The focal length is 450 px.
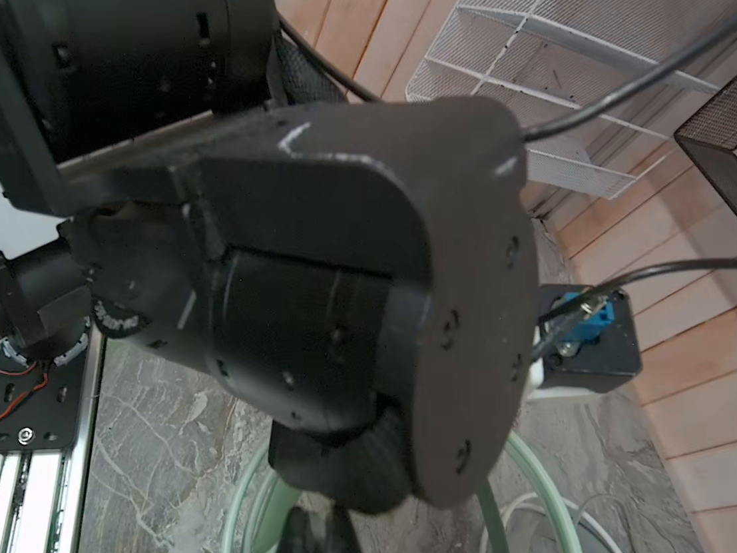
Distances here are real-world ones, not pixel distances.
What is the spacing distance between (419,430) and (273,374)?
0.103 feet

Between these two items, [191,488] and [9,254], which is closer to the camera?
[9,254]

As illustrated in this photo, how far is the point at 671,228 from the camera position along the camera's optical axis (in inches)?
28.43

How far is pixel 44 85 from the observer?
3.37 inches

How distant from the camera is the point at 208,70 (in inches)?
4.54

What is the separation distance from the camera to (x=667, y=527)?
0.601 metres

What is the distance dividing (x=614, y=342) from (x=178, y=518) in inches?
14.20

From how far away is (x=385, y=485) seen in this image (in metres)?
0.083

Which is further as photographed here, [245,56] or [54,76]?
[245,56]

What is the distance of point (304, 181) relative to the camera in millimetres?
74

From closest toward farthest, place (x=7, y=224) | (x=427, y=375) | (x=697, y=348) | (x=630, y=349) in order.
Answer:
1. (x=427, y=375)
2. (x=630, y=349)
3. (x=7, y=224)
4. (x=697, y=348)

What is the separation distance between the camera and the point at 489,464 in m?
0.098

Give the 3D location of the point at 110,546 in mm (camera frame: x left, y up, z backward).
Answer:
(206, -202, -334)

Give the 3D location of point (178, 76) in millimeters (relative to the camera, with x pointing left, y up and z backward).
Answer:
(49, 48, -109)

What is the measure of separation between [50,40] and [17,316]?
26.0 centimetres

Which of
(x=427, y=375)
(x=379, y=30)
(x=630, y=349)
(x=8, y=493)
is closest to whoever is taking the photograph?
(x=427, y=375)

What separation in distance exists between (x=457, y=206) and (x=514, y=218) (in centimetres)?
2.3

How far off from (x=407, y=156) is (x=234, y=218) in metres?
0.039

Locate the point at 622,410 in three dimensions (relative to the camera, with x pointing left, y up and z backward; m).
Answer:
(-0.349, -0.175, -0.678)

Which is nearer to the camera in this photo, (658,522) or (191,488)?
(191,488)

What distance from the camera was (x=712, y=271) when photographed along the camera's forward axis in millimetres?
672

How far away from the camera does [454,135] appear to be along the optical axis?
7.7 cm

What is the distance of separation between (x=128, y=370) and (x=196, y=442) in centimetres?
9.2
